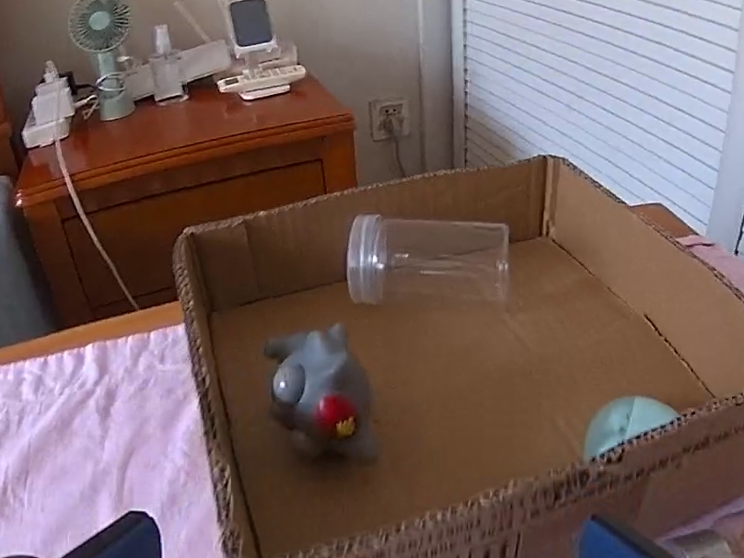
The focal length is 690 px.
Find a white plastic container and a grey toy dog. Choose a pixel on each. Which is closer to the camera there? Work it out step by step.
White plastic container: at (396, 256), depth: about 38.7 cm
Grey toy dog: at (319, 385), depth: about 28.6 cm
Depths: 28.6 < 38.7
Closer to the camera: grey toy dog
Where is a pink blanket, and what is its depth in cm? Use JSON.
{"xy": [58, 444], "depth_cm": 35.8}
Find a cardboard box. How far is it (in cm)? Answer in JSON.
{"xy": [324, 552], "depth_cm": 20.6}
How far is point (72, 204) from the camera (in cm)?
83.5
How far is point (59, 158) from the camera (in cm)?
81.3
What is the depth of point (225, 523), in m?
0.22
